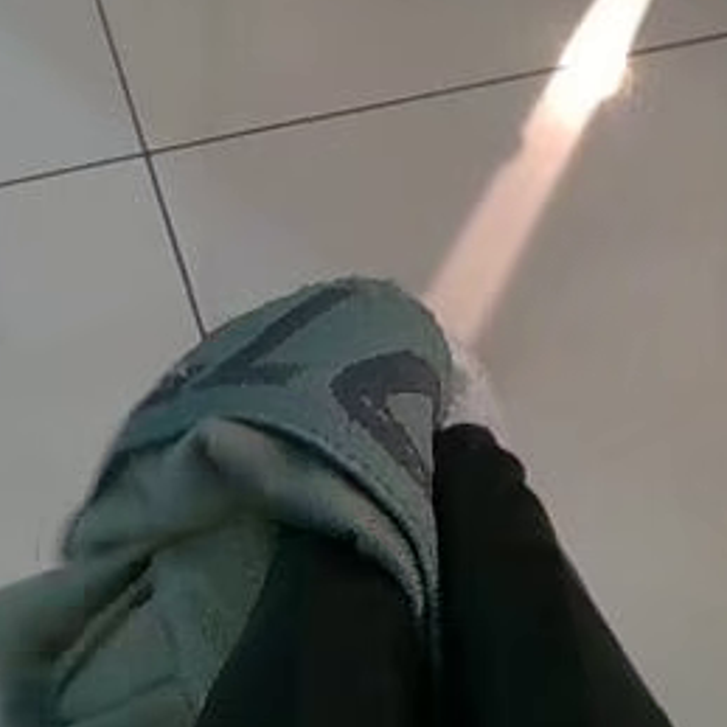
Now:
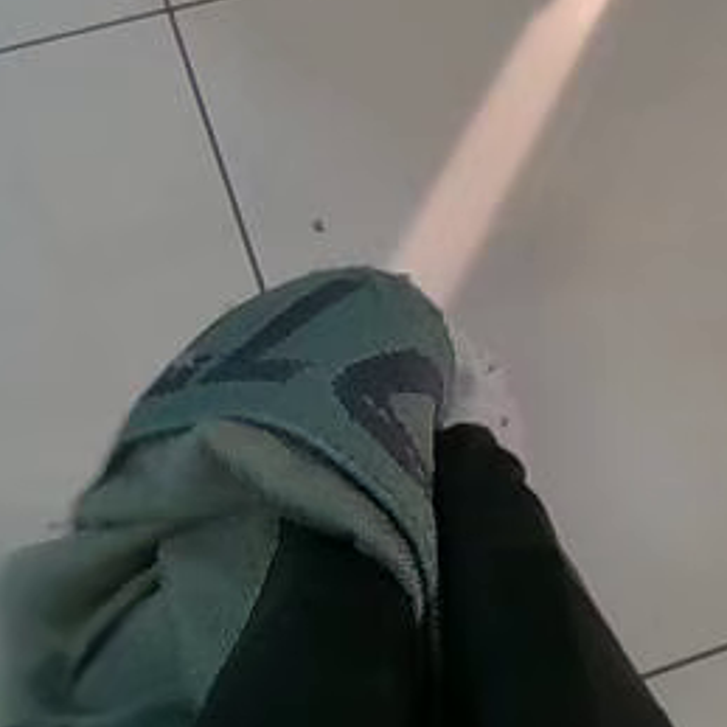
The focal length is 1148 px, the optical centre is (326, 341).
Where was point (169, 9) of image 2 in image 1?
[146, 153]
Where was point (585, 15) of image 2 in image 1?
[549, 169]
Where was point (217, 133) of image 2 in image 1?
[191, 277]
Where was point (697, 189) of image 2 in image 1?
[656, 343]
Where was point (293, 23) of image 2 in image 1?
[267, 171]
